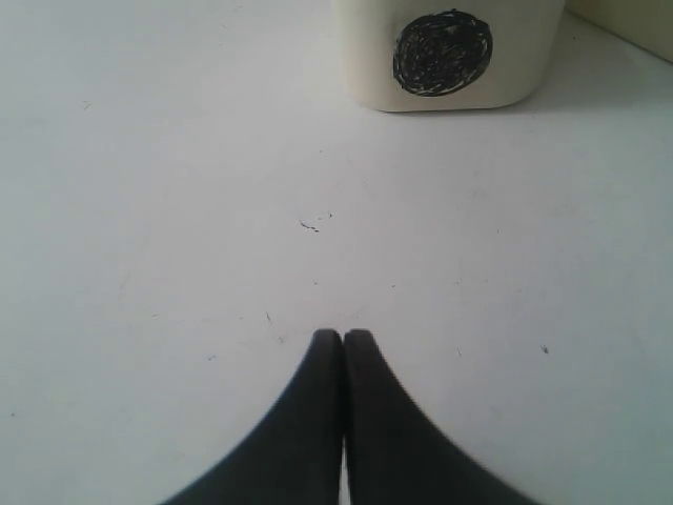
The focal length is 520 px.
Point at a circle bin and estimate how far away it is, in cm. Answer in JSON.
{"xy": [447, 63], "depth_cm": 31.7}
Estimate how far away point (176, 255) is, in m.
0.317
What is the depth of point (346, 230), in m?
0.317
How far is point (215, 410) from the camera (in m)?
0.252
